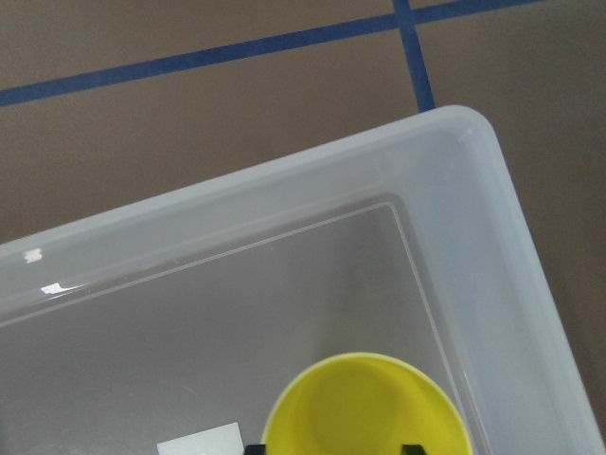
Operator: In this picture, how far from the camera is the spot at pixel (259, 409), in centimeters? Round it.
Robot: 25 cm.
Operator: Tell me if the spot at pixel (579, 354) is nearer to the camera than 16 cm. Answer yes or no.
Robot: No.
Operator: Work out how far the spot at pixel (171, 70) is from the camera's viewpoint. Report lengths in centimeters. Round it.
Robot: 28 cm.
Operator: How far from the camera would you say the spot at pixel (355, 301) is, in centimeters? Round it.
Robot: 26 cm.
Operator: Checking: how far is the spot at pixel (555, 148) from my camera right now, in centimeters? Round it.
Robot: 28 cm.
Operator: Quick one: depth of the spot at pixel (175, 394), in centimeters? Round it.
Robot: 25 cm.
